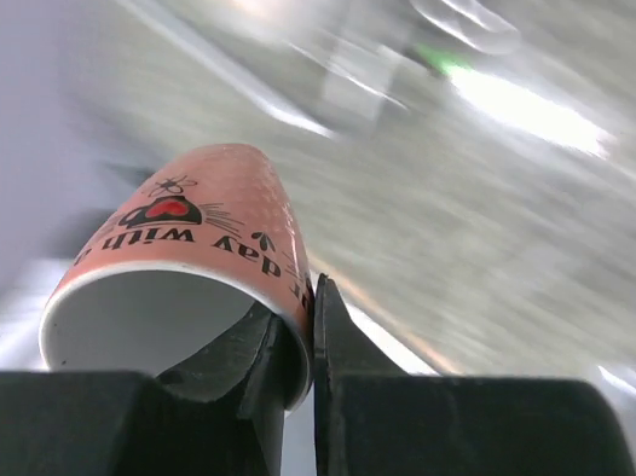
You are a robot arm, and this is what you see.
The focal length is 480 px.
**Question:** What's the depth to the red mug at (196, 225) in cm?
**Answer:** 11.1

**Question:** What's the distance to the point at (348, 133) from the camera position in cm?
**Answer:** 40.5

**Question:** Calculate the distance from the point at (133, 158) to the red mug at (196, 225). I need it in cm.
**Answer:** 69.5

**Question:** distance between the point at (23, 151) and the point at (381, 192) in cm?
**Answer:** 53.8

**Question:** How far back from the lens is the point at (236, 195) in cm?
**Answer:** 12.9

**Question:** How far is it from the point at (411, 193) over to the point at (236, 195) in cm?
**Answer:** 27.0

**Question:** camera-to-point at (133, 158) minus camera-to-point at (381, 192) in cm?
**Answer:** 34.1

